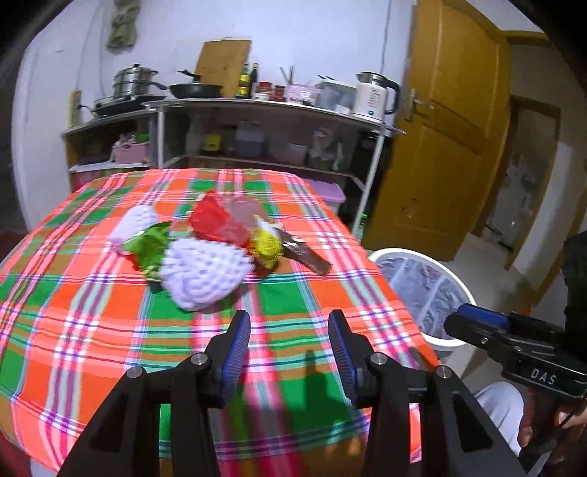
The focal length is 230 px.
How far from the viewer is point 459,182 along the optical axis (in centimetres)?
105.6

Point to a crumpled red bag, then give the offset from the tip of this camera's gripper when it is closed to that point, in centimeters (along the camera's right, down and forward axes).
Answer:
[211, 219], offset (-8.0, -7.2, 8.5)

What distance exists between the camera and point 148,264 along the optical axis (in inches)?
7.60

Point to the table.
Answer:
(91, 330)

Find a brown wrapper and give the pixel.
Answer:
(306, 254)

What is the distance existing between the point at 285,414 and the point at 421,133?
4.214 ft

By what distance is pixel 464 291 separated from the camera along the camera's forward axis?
1.156 ft

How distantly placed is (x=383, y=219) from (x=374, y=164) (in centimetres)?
38.0

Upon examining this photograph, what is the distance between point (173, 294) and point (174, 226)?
15.4cm

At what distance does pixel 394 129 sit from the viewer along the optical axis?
80.5 cm

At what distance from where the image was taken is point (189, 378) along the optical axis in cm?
6.4

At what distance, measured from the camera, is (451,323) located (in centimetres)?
13.6

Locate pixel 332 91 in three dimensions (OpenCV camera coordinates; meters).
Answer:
(0.212, -0.842, 0.916)

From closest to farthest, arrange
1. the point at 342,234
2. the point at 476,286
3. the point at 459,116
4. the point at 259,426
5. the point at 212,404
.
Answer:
the point at 212,404, the point at 259,426, the point at 342,234, the point at 459,116, the point at 476,286

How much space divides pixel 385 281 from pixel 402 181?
1.038 metres

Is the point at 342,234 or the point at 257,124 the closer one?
the point at 342,234

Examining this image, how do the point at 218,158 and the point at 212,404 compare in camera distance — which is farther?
the point at 218,158

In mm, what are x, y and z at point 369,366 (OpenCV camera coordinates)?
(30, 41, 74)

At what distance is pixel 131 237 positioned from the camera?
0.192 meters

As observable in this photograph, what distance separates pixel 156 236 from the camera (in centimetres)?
19.8
